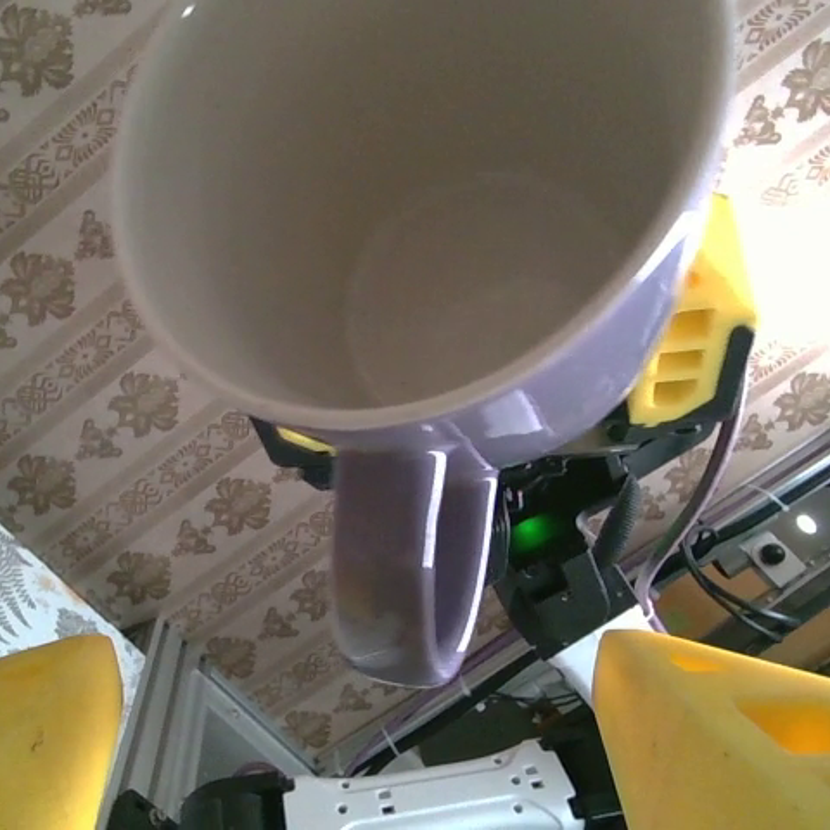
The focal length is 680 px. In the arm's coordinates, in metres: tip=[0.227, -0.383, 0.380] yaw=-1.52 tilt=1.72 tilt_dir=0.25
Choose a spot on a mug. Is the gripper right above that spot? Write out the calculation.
Mug: pixel (410, 220)
Going straight down, the gripper lands: left of the image
Error right in the image ≈ -0.042 m, ignoring height (the point only appears right of the landing spot because of the viewpoint)
Error up in the image ≈ 0.034 m
Image right, in the arm's axes = (cos(yaw), sin(yaw)) = (cos(-1.52), sin(-1.52)) = (0.051, -0.999)
Image up, in the arm's axes = (-sin(yaw), cos(yaw)) = (0.999, 0.051)
Move = error right × image right + error up × image up = -0.042 × (0.051, -0.999) + 0.034 × (0.999, 0.051) = (0.032, 0.044) m
New position = tip + move = (0.227, -0.383) + (0.032, 0.044) = (0.259, -0.339) m
Distance to move = √(0.032² + 0.044²) = 0.054 m
Lined up (within 0.02 m)? 0.054 ≥ 0.02, so no
